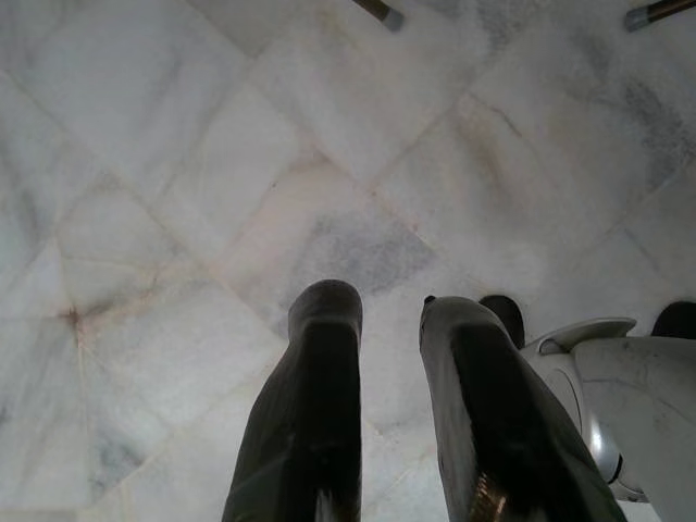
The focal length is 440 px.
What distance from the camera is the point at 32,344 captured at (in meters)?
0.740

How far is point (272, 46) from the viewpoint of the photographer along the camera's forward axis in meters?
0.681

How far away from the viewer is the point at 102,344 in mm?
715

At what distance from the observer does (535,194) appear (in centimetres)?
61.7

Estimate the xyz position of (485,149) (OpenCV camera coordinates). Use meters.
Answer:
(0.190, -0.156, 0.628)

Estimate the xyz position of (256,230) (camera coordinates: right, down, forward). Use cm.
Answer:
(-14.7, -4.4, 67.5)

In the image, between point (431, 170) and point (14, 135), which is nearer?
point (431, 170)

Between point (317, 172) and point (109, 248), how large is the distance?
14.45 inches

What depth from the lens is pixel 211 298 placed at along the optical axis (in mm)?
685

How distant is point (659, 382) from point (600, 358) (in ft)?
0.168

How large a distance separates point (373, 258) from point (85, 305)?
48.4 centimetres

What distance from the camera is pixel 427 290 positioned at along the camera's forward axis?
2.081 ft

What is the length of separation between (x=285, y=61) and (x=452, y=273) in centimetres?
40.9

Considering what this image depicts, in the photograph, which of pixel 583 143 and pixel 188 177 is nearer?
pixel 583 143

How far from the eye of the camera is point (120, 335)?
710 millimetres

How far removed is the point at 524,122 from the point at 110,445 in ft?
2.656

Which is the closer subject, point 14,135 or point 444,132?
point 444,132

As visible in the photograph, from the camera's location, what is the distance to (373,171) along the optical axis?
0.650 metres

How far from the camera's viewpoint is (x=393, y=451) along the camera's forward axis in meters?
0.640

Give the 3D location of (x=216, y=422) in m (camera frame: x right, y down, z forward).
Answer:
(-0.209, 0.253, 0.680)

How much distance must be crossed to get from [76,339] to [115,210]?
224 mm
